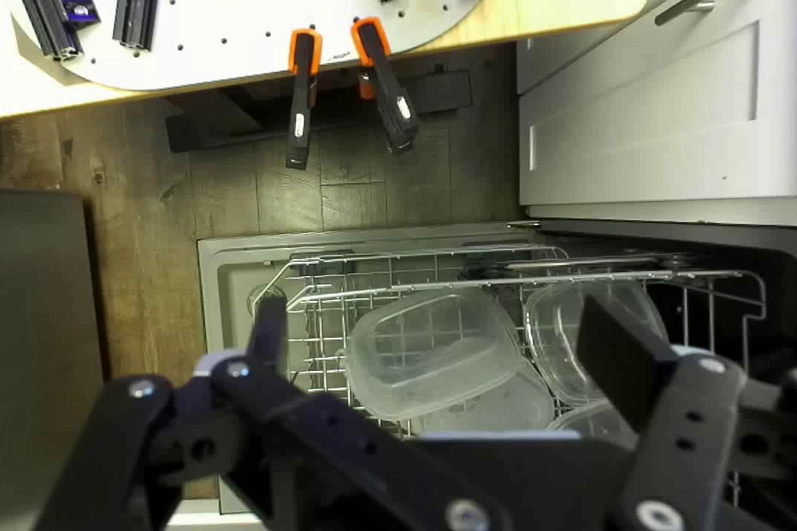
Quick one: depth of the lunch box at (435, 353)? Measure in millimetres. Say it as you would aloud.
Answer:
six hundred sixty-seven millimetres
Find the true width of the lunch box at (435, 353). Measure in millimetres. Say it as you would aloud.
Answer:
one hundred fifty millimetres
How long is the lunch box at (435, 353) please? Measure in millimetres. Say it as you would aloud.
Answer:
two hundred eighteen millimetres
How far into the scene is the dish rack at (599, 273), counting from the camera? Measure in millimetres. Say it as you would aloud.
Answer:
six hundred forty-eight millimetres
